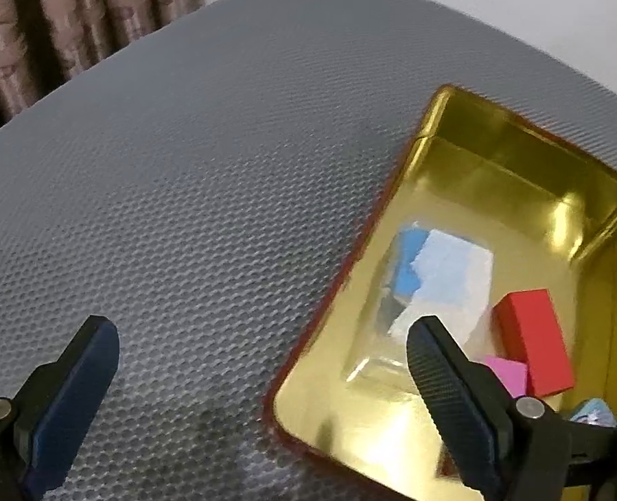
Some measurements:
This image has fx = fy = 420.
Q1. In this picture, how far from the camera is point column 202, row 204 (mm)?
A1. roughly 316 mm

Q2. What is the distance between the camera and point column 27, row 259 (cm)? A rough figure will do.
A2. roughly 27 cm

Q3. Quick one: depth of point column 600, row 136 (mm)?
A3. roughly 409 mm

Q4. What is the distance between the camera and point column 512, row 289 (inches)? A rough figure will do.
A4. roughly 12 in

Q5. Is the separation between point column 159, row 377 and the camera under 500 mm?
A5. yes

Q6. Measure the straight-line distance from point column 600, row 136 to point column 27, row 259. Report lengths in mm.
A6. roughly 594 mm

